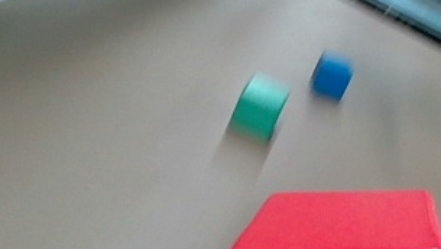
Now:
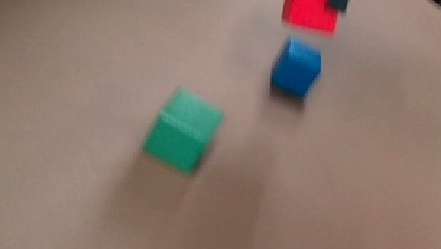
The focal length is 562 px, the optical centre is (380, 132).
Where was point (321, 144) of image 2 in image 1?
[361, 132]
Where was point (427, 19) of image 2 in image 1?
[427, 56]
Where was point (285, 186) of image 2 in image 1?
[339, 155]
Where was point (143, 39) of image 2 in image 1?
[208, 63]
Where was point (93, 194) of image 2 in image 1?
[201, 151]
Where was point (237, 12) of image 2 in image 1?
[273, 48]
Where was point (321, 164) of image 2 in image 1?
[364, 144]
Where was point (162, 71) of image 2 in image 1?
[228, 82]
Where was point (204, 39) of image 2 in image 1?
[253, 64]
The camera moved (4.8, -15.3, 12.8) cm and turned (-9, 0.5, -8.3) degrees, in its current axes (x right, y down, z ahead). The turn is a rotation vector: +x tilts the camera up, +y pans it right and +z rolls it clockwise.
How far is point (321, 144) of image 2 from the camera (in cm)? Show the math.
Same point in image 1: (361, 132)
Lens distortion: small
With the camera's turn undone = (361, 132) rotated by (9, -0.5, 8.3) degrees = (362, 40)
Shift in y = 40 - 144 = -104 px
Pixels from centre = 40 - 132 = -92 px
Depth = (focal length * move down - pixels from centre * move ahead) / shift = (562 * (-15.3) - (-92) * 12.8) / (-104) = (-8598.6 - (-1177.6)) / (-104) = -7421 / (-104) = 71.4 cm
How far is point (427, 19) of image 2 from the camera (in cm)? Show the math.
Same point in image 1: (427, 56)
Lens distortion: small
With the camera's turn undone = (427, 56) rotated by (9, -0.5, 8.3) degrees = (441, -29)
Shift in y = -29 - 19 = -48 px
Pixels from centre = -29 - 132 = -161 px
Depth = (focal length * move down - pixels from centre * move ahead) / shift = (562 * (-15.3) - (-161) * 12.8) / (-48) = (-8598.6 - (-2060.8)) / (-48) = -6537.8 / (-48) = 136.2 cm
